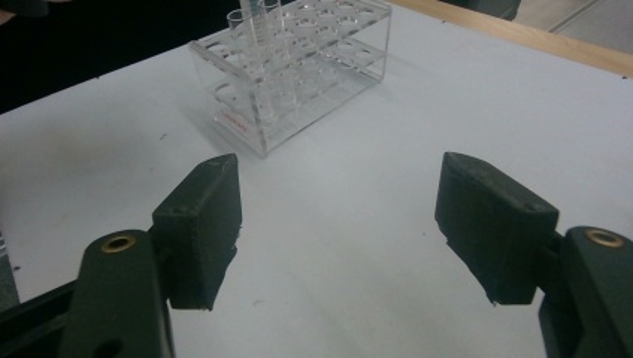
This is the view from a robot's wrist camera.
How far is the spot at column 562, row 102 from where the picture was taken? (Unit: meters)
0.292 m
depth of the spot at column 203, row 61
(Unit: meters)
0.250 m
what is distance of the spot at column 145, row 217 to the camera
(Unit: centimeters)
23.2 cm
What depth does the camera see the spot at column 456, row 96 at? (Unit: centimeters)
30.7 cm
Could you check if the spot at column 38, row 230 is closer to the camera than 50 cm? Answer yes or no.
yes
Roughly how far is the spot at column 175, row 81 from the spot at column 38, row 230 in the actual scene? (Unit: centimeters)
19.2 cm
